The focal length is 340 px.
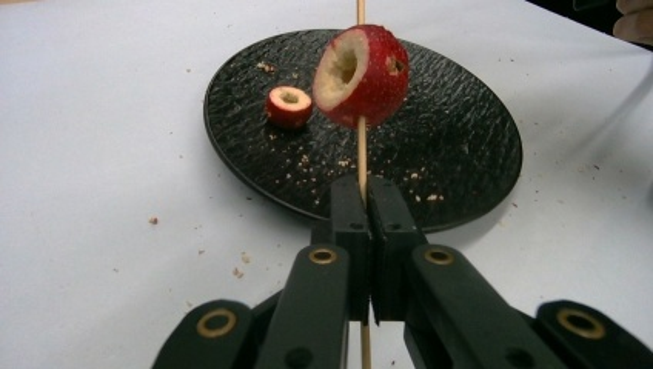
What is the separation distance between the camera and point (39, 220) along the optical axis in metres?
0.167

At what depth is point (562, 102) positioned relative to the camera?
302 mm

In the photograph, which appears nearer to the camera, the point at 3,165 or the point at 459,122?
the point at 3,165

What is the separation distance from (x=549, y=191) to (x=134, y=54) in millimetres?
329

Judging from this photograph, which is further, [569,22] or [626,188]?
[569,22]

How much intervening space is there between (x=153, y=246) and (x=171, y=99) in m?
0.122

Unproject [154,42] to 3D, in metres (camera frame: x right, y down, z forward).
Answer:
(-0.148, -0.123, 0.286)

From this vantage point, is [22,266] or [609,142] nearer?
[22,266]

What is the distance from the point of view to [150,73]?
25.7cm

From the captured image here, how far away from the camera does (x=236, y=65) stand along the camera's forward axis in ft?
0.784

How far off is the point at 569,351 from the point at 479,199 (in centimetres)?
14.1

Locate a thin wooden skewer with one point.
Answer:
[362,145]

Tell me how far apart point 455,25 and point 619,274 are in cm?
31.2

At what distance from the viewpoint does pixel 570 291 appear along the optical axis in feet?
0.573

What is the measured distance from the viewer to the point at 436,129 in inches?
9.30

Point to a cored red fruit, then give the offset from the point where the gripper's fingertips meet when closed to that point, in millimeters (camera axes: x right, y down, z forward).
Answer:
[362,74], offset (-1, -34, -33)

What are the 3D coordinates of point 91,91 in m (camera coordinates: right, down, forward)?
(-0.167, -0.066, 0.235)

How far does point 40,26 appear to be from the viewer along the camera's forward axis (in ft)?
0.923

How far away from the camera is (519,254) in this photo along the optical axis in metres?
0.186
